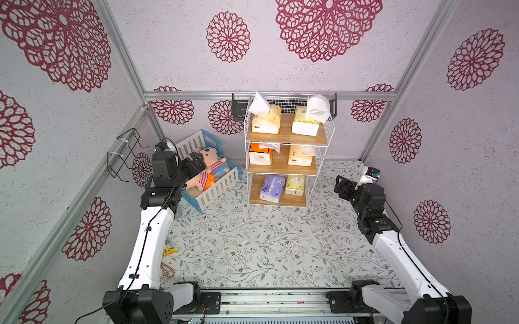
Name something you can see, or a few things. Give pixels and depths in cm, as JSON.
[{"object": "pale yellow tissue pack", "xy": [302, 155], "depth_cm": 83.7}, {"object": "yellow-green tissue box", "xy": [307, 119], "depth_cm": 71.7}, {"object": "orange tissue pack", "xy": [260, 153], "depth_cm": 83.1}]
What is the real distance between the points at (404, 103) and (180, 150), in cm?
111.5
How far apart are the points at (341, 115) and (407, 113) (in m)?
0.286
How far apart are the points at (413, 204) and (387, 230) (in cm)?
47.1
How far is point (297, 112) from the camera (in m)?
0.759
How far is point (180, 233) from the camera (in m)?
0.943
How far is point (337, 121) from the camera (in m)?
1.092
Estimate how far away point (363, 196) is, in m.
0.612
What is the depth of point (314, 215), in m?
1.009
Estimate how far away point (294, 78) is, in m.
0.910
